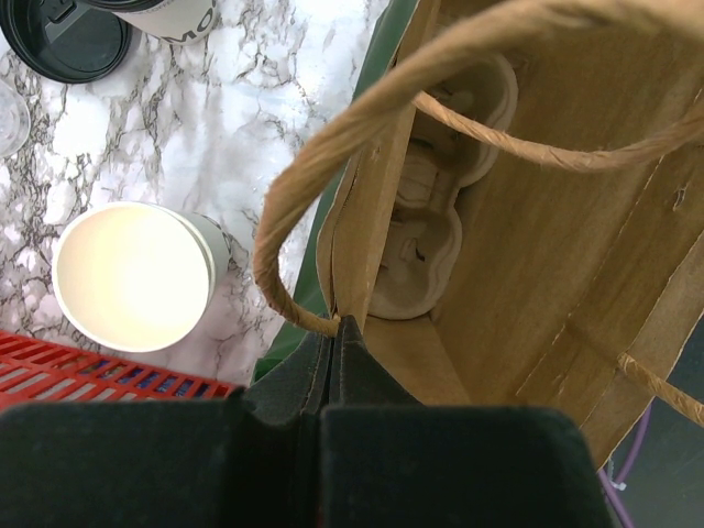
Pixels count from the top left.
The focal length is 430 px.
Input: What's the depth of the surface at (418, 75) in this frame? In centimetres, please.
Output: about 7.3 centimetres
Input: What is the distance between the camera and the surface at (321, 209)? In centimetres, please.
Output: about 35.3 centimetres
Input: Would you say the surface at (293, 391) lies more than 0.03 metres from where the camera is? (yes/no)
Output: yes
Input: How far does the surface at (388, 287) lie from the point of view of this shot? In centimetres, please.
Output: about 35.0 centimetres
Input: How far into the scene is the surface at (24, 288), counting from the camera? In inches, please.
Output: about 14.5 inches
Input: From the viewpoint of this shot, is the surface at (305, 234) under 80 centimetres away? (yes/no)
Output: yes
